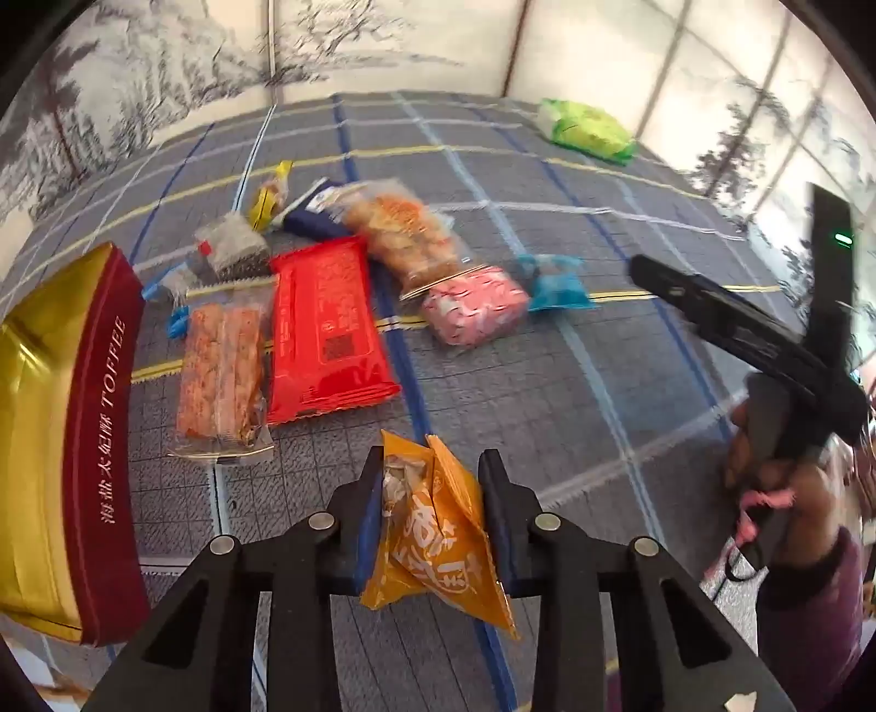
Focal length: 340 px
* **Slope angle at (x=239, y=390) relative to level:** 11 degrees
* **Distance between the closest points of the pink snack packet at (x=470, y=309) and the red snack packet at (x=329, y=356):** 2.5 centimeters
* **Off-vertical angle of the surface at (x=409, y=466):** 67 degrees
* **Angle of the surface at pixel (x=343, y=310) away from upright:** 83 degrees
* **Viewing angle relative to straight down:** 33 degrees
